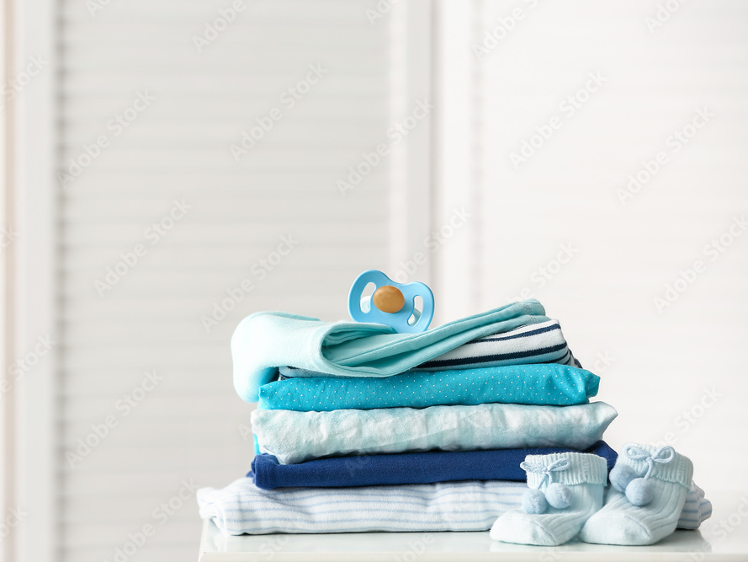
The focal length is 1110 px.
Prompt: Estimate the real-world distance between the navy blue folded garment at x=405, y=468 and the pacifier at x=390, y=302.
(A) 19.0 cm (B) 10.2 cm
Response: B

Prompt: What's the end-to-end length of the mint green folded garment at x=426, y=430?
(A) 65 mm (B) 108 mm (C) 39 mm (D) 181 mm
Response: D

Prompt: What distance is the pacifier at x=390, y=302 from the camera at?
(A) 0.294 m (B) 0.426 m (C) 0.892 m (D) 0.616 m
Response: D

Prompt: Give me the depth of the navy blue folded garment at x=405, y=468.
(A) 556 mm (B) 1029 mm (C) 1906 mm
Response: A

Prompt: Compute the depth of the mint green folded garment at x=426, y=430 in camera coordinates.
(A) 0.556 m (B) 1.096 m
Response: A

